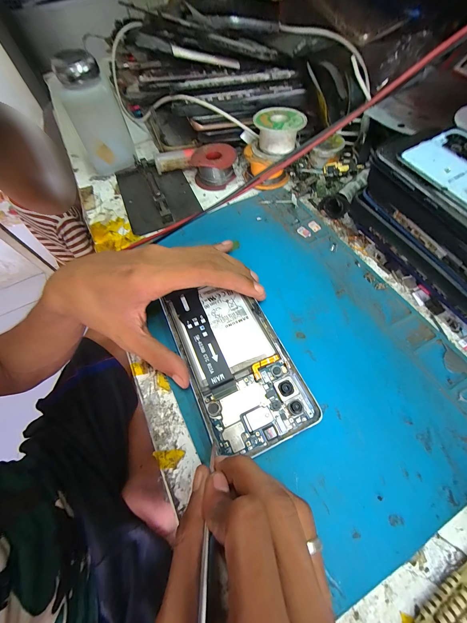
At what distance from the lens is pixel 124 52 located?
40.9 centimetres

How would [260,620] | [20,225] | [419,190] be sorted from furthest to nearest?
1. [20,225]
2. [419,190]
3. [260,620]

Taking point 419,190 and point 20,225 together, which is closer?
point 419,190

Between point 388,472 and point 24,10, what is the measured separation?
2585 mm

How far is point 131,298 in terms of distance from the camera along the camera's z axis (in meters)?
0.158

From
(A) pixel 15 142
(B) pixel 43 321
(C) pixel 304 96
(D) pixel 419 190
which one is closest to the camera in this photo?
(D) pixel 419 190

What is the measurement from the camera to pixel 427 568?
0.413 feet

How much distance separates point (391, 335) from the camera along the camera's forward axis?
0.184 meters

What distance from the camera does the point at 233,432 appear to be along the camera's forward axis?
0.154m

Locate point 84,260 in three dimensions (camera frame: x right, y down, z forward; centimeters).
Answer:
(-11.7, -4.0, 18.7)

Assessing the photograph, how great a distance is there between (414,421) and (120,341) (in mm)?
208

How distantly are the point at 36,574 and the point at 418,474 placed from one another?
1.275ft

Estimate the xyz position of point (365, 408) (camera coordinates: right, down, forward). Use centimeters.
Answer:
(9.0, 6.6, 16.3)

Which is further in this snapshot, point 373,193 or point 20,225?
point 20,225

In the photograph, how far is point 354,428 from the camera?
0.158m

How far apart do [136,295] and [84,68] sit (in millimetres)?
253

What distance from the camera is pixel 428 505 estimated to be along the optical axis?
137 mm

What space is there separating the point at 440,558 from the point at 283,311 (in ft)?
0.543

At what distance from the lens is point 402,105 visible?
249 mm

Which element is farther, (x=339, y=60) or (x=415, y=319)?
(x=339, y=60)

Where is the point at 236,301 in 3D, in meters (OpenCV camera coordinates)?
(0.003, -0.008, 0.199)

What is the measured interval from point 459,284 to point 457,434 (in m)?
0.100

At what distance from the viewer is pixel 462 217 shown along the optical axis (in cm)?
15.4
